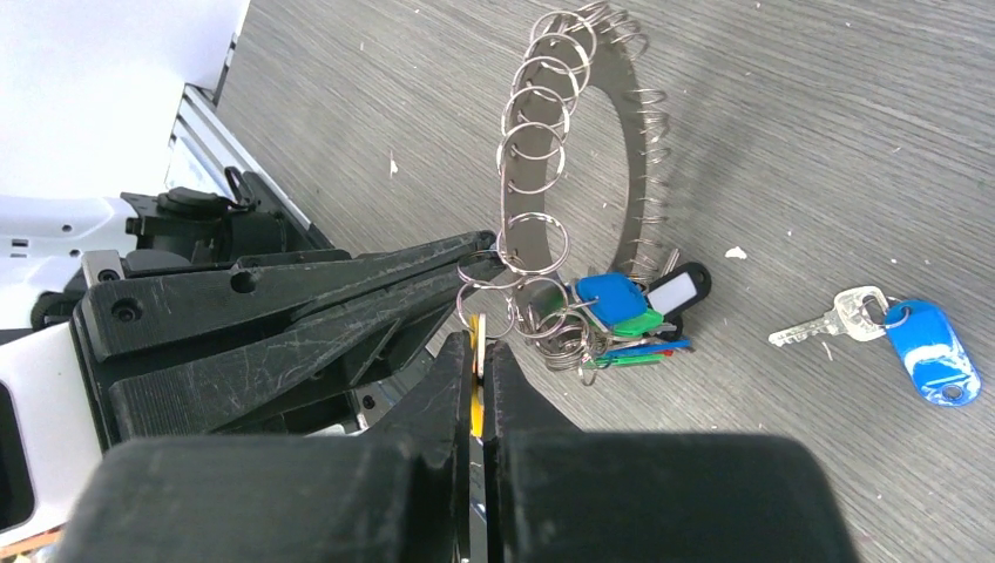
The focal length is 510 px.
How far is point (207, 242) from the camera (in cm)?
43.5
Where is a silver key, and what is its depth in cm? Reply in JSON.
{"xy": [847, 321], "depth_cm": 24.2}
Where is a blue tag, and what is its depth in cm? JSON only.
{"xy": [916, 325], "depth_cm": 22.4}
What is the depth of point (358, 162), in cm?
45.8
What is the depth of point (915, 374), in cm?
22.5
